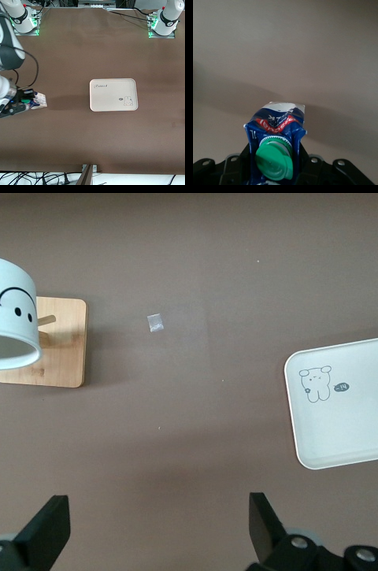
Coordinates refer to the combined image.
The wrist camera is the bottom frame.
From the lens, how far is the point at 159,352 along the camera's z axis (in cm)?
55.3

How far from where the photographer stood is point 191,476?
0.56 meters

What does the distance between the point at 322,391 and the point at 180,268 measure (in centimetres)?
34.2

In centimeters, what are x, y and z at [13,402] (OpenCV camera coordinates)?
(-32.1, 3.8, 54.7)

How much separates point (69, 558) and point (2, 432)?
26.6 centimetres

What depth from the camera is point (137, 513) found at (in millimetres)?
557

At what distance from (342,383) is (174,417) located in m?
0.31

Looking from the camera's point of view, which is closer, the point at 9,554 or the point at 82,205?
the point at 9,554

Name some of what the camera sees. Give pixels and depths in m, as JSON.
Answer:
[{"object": "rack", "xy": [52, 350], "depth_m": 0.537}, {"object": "small pale scrap", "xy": [156, 324], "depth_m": 0.551}]

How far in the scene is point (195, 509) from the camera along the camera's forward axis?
1.838ft

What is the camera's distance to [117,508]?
556 mm

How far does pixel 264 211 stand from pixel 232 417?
0.38 m

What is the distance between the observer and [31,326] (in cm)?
29.4

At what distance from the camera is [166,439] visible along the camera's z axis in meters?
0.56

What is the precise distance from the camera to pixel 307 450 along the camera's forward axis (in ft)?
1.85

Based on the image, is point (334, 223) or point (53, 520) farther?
point (334, 223)

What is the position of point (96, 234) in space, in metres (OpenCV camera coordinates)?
(-0.165, -0.266, 0.544)
